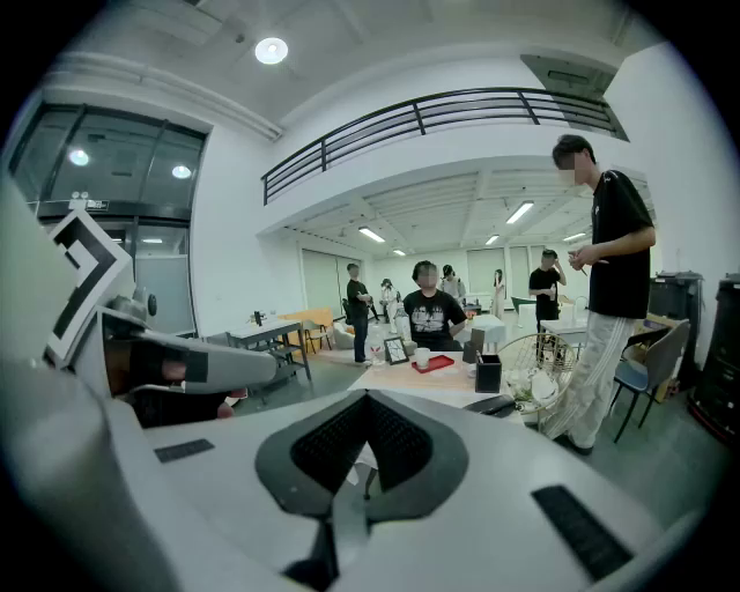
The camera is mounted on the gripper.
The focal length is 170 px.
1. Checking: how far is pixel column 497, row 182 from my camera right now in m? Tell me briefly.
That's 2.12 m.
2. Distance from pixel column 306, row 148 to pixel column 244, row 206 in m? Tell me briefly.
That's roughly 1.51 m.
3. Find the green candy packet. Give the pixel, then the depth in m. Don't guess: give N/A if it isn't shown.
N/A
